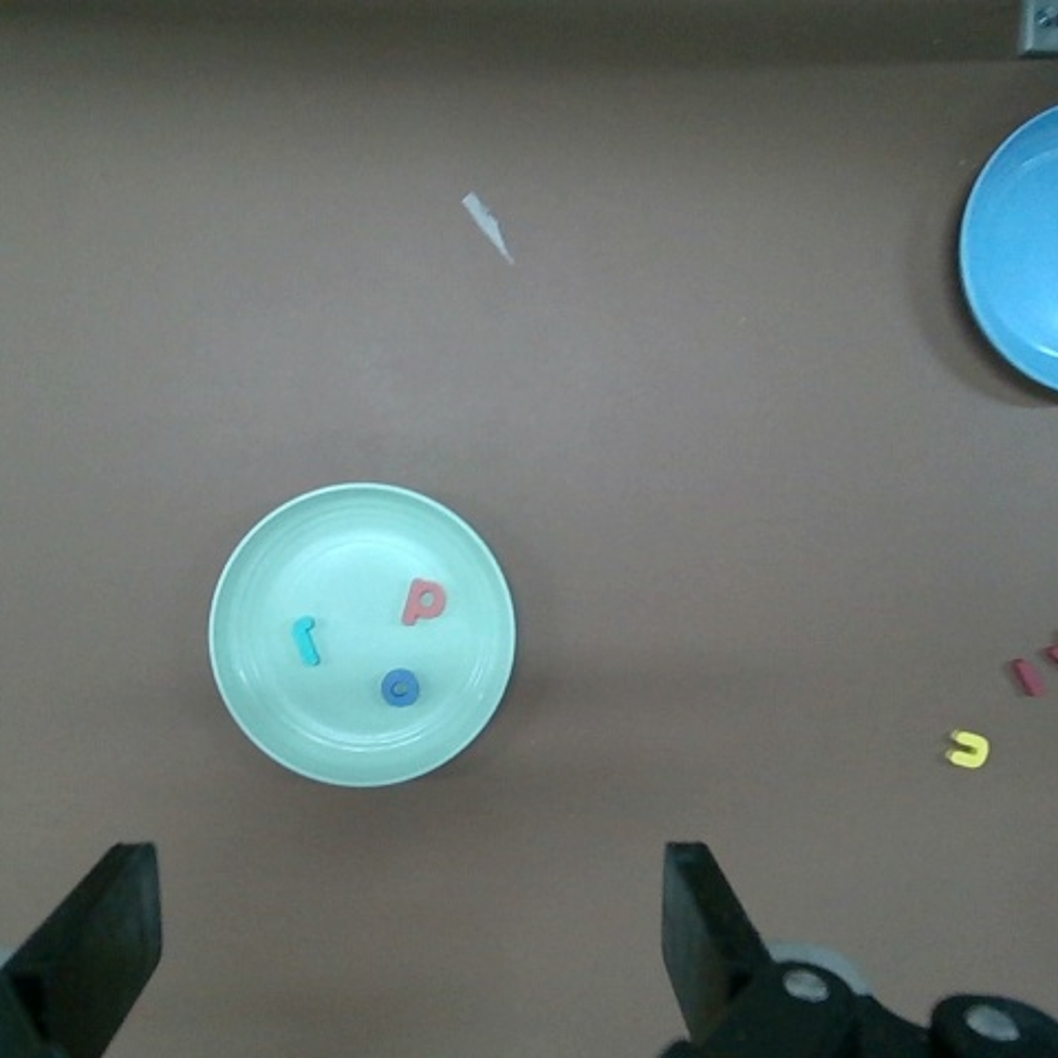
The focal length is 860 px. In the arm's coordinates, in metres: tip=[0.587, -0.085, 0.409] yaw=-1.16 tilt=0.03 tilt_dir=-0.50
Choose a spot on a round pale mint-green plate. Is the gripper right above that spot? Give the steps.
Round pale mint-green plate: at (340, 552)
Spot straight below the gripper: (440, 589)
Error right in the image ≈ -0.065 m
Error up in the image ≈ 0.026 m
Image right, in the arm's axes = (cos(yaw), sin(yaw)) = (cos(-1.16), sin(-1.16)) = (0.399, -0.917)
Image up, in the arm's axes = (-sin(yaw), cos(yaw)) = (0.917, 0.399)
Move = error right × image right + error up × image up = -0.065 × (0.399, -0.917) + 0.026 × (0.917, 0.399) = (-0.002, 0.070) m
New position = tip + move = (0.587, -0.085) + (-0.002, 0.070) = (0.585, -0.015) m
Length of the move = √((-0.002)² + 0.070²) = 0.070 m
Lined up (within 0.02 m)? 0.070 ≥ 0.02, so no
